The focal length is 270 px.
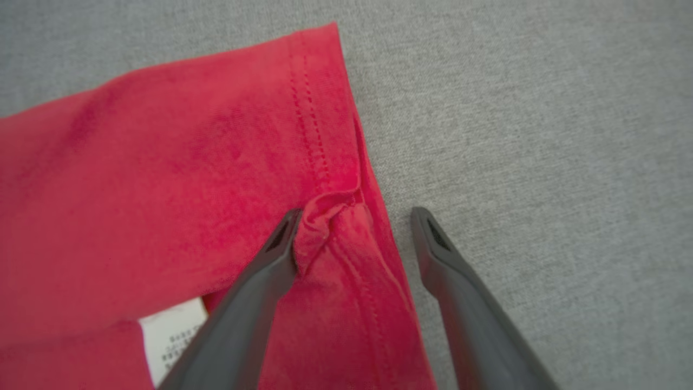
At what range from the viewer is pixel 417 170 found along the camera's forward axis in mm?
103

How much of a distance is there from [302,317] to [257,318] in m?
0.030

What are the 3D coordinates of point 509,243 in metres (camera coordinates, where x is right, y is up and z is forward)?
(0.061, -0.019, 0.099)

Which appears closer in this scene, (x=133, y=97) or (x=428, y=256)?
(x=428, y=256)

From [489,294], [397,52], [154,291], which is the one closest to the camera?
[489,294]

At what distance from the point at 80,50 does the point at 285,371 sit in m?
0.162

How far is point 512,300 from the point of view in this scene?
0.315 ft

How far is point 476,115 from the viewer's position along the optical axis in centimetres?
10.7

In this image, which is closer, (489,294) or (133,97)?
(489,294)

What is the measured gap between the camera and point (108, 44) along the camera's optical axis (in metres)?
0.114

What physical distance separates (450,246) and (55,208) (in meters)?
0.145

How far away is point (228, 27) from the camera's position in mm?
115

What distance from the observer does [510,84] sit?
109 mm

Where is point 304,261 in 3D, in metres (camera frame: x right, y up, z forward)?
(-0.014, -0.024, 0.092)

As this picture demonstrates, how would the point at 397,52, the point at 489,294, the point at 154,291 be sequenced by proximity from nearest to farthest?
the point at 489,294 < the point at 154,291 < the point at 397,52

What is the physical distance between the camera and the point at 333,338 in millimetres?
93

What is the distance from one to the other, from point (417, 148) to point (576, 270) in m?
0.075

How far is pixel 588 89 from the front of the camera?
0.110 m

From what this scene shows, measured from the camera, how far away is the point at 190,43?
11.3cm

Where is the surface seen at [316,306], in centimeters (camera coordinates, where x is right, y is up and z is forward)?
(-1.0, -4.0, 9.4)

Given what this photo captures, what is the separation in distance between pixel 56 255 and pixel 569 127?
20.5 cm

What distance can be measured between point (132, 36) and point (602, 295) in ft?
0.722
